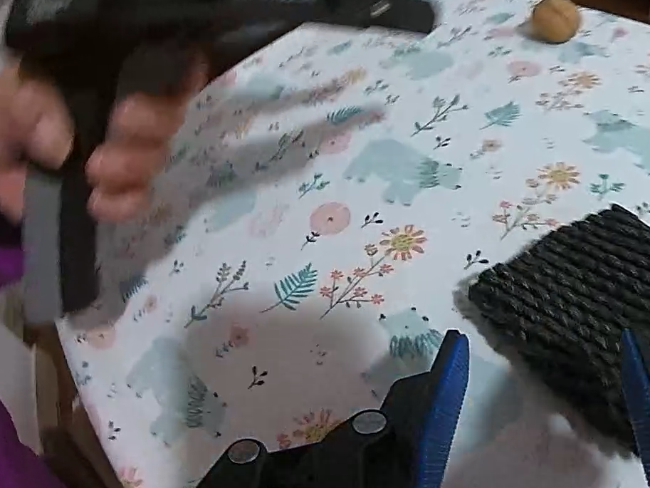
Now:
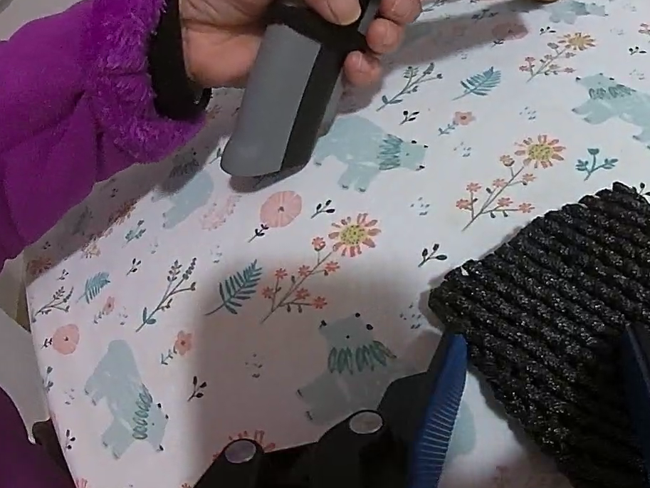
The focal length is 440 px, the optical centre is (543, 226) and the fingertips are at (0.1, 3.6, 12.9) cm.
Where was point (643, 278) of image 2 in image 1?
[640, 276]
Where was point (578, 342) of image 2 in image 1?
[588, 327]
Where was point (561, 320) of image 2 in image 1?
[574, 310]
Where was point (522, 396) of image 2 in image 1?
[559, 367]
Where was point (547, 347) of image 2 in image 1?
[567, 329]
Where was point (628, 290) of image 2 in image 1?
[628, 285]
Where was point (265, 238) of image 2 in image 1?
[317, 244]
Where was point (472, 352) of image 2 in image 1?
[506, 335]
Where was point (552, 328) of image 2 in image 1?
[568, 316]
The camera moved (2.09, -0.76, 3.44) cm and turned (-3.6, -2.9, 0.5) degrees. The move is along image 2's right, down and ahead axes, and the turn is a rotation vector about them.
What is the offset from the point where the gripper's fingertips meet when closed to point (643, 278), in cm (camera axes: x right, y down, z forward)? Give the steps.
Same point in image 1: (640, 276)
Lens distortion: small
Corrected for the turn = (640, 276) rotated by (3.6, 2.9, -0.5) degrees = (663, 248)
Parallax in y = 248 − 278 = -30 px
Pixels from centre = 248 − 226 = 22 px
Depth = (focal length × move down − pixels from centre × move ahead) / parallax = (440 × (-0.76) − 22 × 3.44) / (-30) = (-334.4 − 75.68) / (-30) = -410.08 / (-30) = 13.7 cm
Right of the camera = (x − centre x) × depth / focal length = (643 − 543) × 13.7 / 440 = 3.1 cm
Down from the camera = (y − centre y) × depth / focal length = (278 − 226) × 13.7 / 440 = 1.6 cm
Offset = (right, down, depth) − fingertips = (3.1, 1.6, 13.7) − (0.1, 3.6, 12.9) = (3.0, -2.0, 0.8) cm
Is that point where the fingertips would close? maybe
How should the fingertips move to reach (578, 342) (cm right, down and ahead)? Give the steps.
Same point in image 1: (588, 327)
Lens distortion: small
Corrected for the turn = (588, 327) rotated by (3.6, 2.9, -0.5) degrees = (611, 298)
Parallax in y = 298 − 342 = -44 px
Pixels from centre = 298 − 226 = 72 px
Depth = (focal length × move down − pixels from centre × move ahead) / parallax = (440 × (-0.76) − 72 × 3.44) / (-44) = (-334.4 − 247.68) / (-44) = -582.08 / (-44) = 13.2 cm
Right of the camera = (x − centre x) × depth / focal length = (578 − 543) × 13.2 / 440 = 1.1 cm
Down from the camera = (y − centre y) × depth / focal length = (342 − 226) × 13.2 / 440 = 3.5 cm
Offset = (right, down, depth) − fingertips = (1.1, 3.5, 13.2) − (0.1, 3.6, 12.9) = (1.0, -0.1, 0.3) cm
Is that point where the fingertips would close? yes
